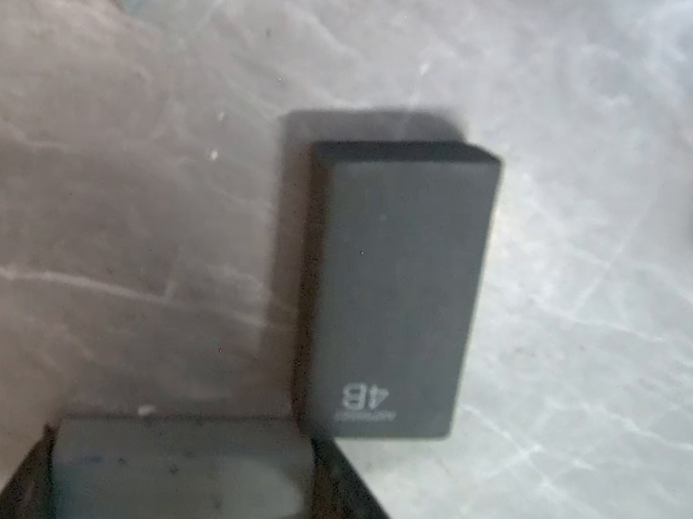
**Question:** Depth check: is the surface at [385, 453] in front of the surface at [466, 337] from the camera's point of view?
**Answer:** no

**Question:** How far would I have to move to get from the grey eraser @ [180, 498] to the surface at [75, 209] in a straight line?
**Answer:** 4.9 centimetres

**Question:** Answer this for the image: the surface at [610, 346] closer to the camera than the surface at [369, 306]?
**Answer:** no

